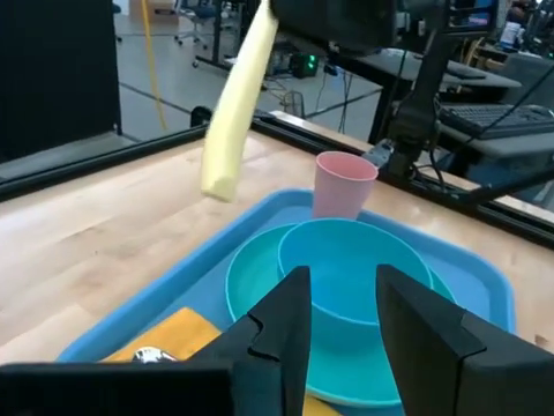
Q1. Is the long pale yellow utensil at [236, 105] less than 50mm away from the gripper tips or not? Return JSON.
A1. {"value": false}

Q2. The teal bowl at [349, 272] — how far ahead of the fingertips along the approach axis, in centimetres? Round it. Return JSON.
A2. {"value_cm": 28}

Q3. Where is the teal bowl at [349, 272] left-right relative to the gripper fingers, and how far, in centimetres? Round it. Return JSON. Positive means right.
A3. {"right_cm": 4}

